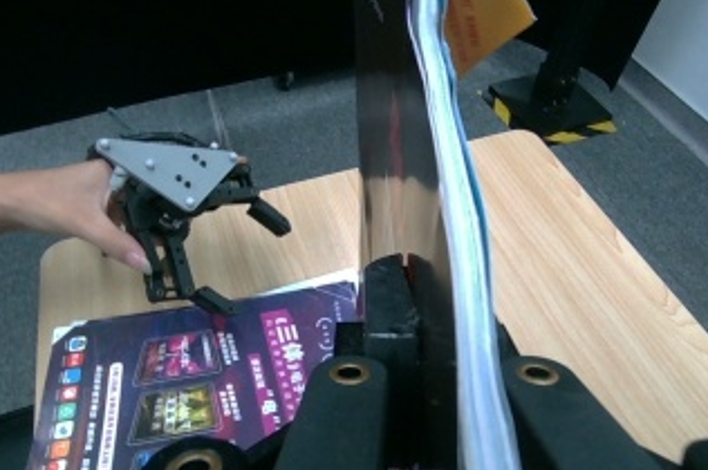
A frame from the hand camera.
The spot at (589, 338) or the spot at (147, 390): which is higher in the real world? The spot at (147, 390)
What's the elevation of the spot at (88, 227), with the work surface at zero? 4.9 in
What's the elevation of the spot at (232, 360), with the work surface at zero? 1.3 in
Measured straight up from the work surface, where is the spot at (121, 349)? 1.3 in
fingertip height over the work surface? 12.3 in
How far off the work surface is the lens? 16.1 in
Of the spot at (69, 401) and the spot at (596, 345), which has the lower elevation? The spot at (596, 345)
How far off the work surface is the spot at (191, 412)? 1.3 in
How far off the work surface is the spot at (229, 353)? 1.3 in
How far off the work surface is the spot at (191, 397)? 1.3 in
